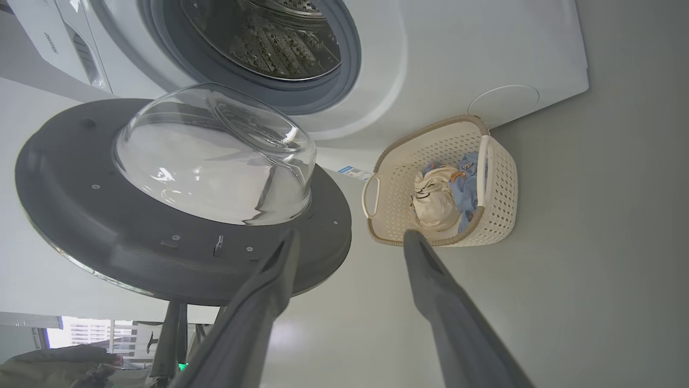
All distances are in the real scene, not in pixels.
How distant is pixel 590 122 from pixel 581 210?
0.478ft

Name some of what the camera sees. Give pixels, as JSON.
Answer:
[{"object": "door", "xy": [161, 243]}]

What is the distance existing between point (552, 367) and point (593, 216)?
0.234 m

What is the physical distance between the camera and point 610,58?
0.396 m

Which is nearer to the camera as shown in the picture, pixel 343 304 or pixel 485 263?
pixel 485 263

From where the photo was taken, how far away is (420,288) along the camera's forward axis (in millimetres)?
85

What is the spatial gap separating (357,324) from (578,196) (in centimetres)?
63.3

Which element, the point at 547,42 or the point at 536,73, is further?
the point at 536,73

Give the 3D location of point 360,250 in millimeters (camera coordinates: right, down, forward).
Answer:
(60, 118, 883)

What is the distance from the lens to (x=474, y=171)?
0.459 m

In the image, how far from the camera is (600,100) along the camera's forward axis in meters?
0.399

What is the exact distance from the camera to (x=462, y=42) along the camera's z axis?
1.137 ft

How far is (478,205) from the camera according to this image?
39.1cm

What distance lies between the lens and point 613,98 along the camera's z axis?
38.4cm

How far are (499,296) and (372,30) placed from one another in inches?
19.09

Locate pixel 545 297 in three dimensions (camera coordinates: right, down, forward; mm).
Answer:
(321, 131, 410)

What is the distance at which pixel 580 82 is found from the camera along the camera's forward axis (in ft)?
1.270

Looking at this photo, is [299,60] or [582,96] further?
[299,60]
